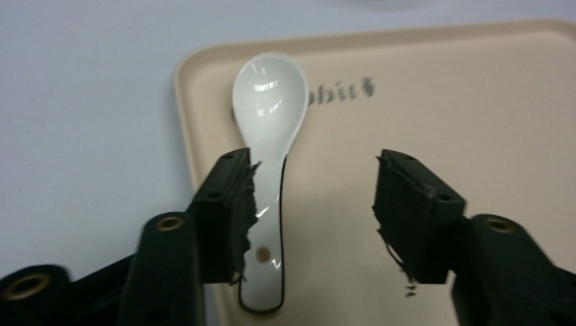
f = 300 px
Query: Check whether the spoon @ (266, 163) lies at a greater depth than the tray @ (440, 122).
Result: No
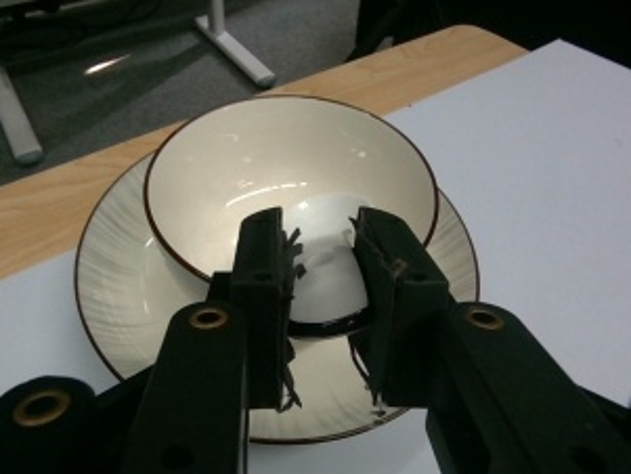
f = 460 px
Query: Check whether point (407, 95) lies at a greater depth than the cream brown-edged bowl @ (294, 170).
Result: Yes
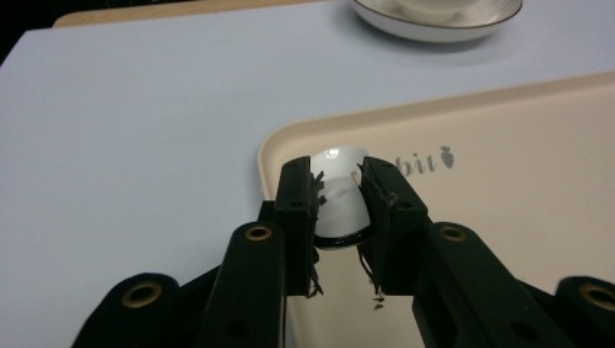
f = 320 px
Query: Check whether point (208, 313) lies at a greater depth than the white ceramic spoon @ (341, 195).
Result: No
